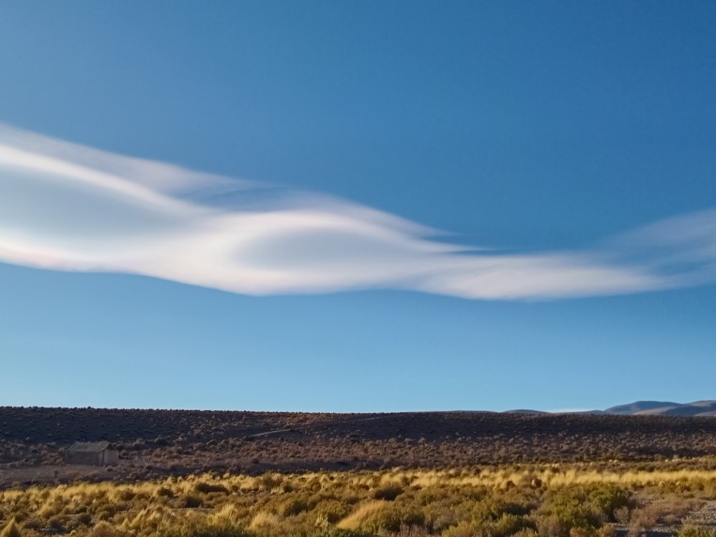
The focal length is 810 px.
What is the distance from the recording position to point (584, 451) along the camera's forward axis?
68.2 meters

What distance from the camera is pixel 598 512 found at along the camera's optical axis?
2059 cm

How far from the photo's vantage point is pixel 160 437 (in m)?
79.3

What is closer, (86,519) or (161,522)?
(161,522)

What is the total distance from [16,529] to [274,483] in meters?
19.9

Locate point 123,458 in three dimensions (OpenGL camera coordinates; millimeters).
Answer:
(-18312, -14823, -63546)

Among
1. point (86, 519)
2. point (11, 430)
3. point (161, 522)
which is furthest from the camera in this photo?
point (11, 430)

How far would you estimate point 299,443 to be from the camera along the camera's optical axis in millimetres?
76872

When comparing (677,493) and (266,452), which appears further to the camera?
(266,452)

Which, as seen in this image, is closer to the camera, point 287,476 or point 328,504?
point 328,504

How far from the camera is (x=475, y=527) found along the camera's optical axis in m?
17.3

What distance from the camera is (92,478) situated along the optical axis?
49199mm

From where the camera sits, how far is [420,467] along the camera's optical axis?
5365 centimetres

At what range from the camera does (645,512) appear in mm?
20938

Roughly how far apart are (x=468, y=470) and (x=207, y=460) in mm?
22740

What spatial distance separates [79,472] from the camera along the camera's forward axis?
53301mm

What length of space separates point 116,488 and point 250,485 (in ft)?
20.6

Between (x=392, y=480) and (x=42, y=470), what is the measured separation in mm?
27885

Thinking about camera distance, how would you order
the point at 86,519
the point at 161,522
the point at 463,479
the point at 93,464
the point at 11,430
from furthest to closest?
the point at 11,430 > the point at 93,464 > the point at 463,479 > the point at 86,519 > the point at 161,522

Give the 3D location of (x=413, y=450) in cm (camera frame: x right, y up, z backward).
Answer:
(471, -1554, -7009)

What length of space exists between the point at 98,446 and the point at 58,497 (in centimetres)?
3177

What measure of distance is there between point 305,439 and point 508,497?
5418 centimetres

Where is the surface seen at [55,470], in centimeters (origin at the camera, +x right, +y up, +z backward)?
(-2037, -1363, -5488)
